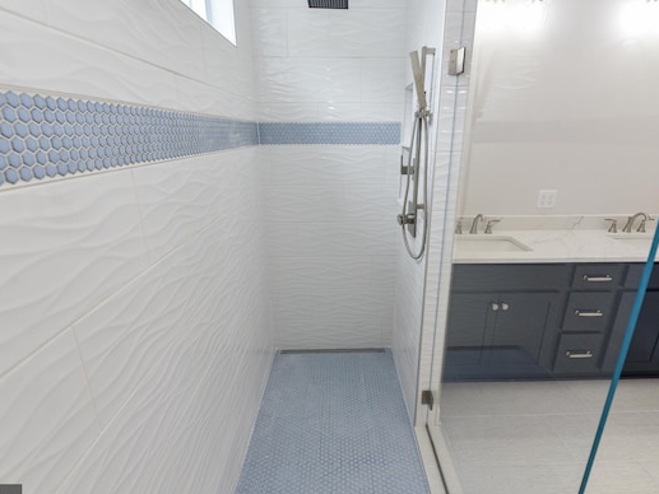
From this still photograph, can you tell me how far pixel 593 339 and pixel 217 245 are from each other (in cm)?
166

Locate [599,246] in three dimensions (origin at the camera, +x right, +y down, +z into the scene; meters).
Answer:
(1.31, 0.00, 1.57)

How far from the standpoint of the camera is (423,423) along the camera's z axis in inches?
73.3

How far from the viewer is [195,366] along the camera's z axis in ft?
3.69

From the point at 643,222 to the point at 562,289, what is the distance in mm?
840

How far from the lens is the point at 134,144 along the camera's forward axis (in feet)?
2.56

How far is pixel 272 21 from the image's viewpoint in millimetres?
1951

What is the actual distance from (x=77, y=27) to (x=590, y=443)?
165 cm

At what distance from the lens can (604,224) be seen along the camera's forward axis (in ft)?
5.57

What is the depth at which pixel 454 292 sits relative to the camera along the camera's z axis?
5.46 ft

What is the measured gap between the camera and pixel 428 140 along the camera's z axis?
1523 mm

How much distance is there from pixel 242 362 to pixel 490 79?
6.29 feet

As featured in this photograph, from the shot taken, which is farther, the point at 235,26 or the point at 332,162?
the point at 332,162

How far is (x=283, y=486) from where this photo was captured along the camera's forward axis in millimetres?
1578

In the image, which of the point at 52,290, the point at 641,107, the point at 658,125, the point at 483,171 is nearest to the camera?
the point at 52,290

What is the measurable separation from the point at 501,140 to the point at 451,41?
2.96ft

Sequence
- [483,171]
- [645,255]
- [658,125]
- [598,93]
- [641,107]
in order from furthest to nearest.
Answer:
[483,171] > [598,93] > [641,107] > [658,125] > [645,255]

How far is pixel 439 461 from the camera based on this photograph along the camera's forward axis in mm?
1668

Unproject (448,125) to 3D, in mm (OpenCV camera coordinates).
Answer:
(501, -513, 1384)

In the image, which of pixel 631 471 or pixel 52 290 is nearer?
pixel 52 290

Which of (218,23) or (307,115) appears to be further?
(307,115)

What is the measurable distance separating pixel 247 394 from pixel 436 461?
1019 millimetres

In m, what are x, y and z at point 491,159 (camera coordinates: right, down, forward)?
(1.00, -0.54, 2.01)
